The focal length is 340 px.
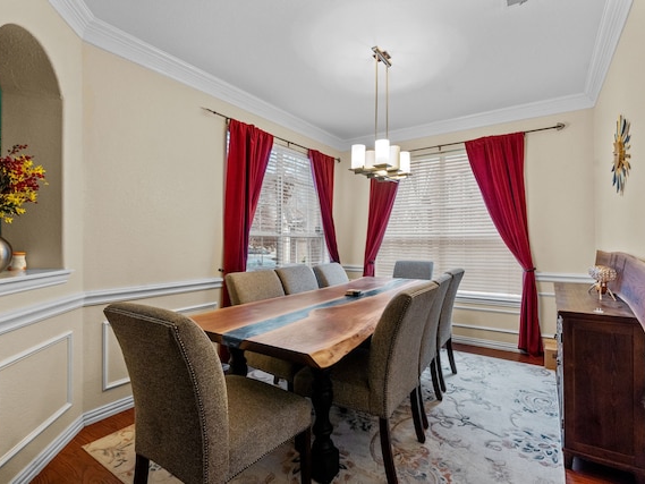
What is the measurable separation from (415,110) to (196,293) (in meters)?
2.98

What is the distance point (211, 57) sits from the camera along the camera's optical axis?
2699 mm

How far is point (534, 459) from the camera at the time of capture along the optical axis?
1822 mm

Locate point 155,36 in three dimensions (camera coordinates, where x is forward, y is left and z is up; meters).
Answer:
(2.42, 1.19, 1.47)

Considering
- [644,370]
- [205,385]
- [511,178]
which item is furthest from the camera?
[511,178]

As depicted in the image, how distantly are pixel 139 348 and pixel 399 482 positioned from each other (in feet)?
4.55

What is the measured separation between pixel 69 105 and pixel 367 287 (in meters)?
2.56

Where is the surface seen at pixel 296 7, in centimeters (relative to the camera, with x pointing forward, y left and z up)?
(211, 16, 147)

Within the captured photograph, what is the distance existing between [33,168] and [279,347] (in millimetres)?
1892

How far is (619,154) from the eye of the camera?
219 centimetres

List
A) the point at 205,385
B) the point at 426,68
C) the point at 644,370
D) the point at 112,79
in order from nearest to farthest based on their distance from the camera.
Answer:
1. the point at 205,385
2. the point at 644,370
3. the point at 112,79
4. the point at 426,68

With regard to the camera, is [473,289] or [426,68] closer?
[426,68]

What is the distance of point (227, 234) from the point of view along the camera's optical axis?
3187 mm

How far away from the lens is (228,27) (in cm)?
233

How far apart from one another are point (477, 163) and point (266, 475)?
3.62 m

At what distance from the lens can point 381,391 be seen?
1.61 meters

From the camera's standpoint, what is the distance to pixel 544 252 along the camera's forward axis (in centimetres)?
351

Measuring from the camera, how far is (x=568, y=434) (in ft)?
5.64

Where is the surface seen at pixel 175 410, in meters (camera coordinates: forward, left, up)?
(1.20, 0.52, -0.60)

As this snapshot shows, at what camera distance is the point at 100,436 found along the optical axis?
2113 millimetres

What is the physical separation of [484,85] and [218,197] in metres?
2.71

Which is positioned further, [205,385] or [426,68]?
[426,68]
